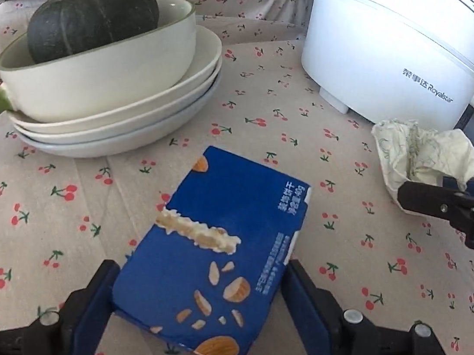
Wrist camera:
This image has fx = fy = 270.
* **the blue snack box at (220, 252) width estimate:** 5.6 cm.
* **the stacked dishes at (124, 113) depth (from camera):** 13.3 cm.
* **true distance the stacked dishes at (124, 113) to the blue snack box at (220, 252):** 8.7 cm.
* **depth to the blue snack box at (220, 252):** 10.3 cm.
